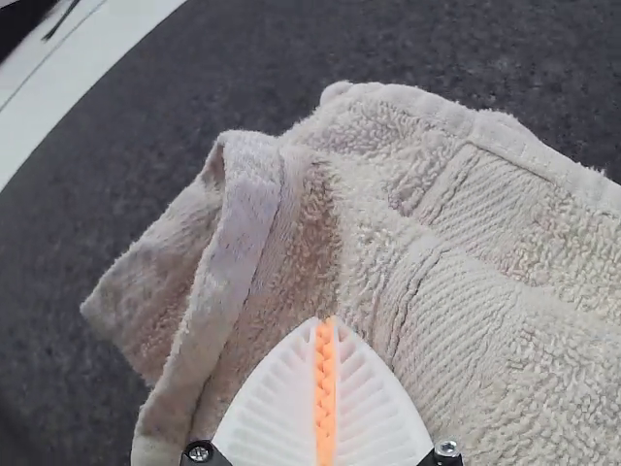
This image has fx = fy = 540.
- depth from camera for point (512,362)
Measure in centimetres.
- 11.6 centimeters, roughly.
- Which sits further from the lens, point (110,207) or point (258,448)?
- Probably point (110,207).
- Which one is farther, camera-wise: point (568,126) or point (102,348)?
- Farther: point (102,348)
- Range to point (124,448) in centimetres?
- About 17.2 centimeters from the camera.
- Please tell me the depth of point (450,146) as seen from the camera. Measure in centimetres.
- 15.4 centimeters.
